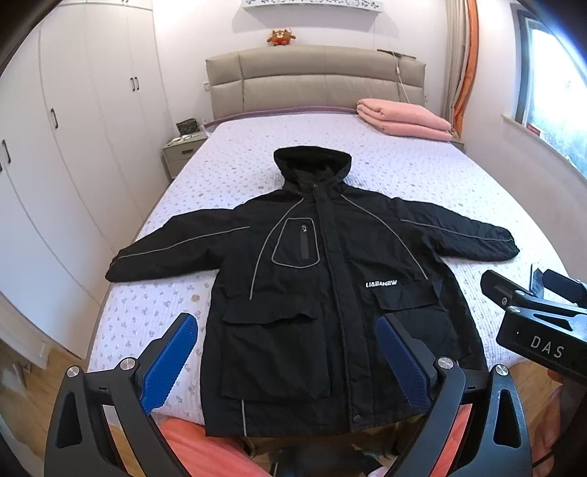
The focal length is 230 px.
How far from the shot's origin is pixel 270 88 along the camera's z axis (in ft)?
4.515

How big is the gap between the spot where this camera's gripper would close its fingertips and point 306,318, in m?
0.258

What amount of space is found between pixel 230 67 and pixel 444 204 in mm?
1688

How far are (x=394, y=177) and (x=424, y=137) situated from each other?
753 mm

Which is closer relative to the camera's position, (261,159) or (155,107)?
(261,159)

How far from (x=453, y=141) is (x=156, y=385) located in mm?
2370

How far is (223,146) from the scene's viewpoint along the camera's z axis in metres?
1.075

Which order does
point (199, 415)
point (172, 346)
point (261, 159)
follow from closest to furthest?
point (172, 346) → point (199, 415) → point (261, 159)

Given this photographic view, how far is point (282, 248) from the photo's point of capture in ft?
1.662

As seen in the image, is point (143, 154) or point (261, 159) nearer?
point (261, 159)

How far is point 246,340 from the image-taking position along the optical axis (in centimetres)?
35.7

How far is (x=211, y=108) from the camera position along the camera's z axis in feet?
5.436

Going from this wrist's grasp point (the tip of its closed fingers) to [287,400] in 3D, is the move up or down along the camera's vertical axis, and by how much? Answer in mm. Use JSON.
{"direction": "down", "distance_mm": 190}

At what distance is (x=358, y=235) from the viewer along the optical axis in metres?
0.521

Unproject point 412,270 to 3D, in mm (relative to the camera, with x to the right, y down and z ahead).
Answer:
(262, 40, 431)

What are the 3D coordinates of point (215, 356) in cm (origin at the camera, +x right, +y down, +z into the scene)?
(-12.5, 17.7, 34.2)

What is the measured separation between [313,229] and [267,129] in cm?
100.2

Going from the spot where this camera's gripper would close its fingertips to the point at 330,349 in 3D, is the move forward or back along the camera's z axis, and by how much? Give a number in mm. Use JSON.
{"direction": "forward", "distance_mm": 212}

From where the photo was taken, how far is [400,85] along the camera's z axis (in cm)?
131.1

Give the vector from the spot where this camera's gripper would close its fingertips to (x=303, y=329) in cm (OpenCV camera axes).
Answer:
(2.3, 9.4, 23.2)

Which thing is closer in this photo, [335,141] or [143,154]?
[335,141]

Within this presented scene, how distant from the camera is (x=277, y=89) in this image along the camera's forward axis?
1381mm

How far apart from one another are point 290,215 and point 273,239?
0.095 m

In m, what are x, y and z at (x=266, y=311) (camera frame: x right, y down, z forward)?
(-0.040, 0.105, 0.394)

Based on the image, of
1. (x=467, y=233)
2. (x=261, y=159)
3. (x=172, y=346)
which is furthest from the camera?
(x=261, y=159)

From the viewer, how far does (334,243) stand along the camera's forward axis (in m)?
0.505

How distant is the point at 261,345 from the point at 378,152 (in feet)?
3.161
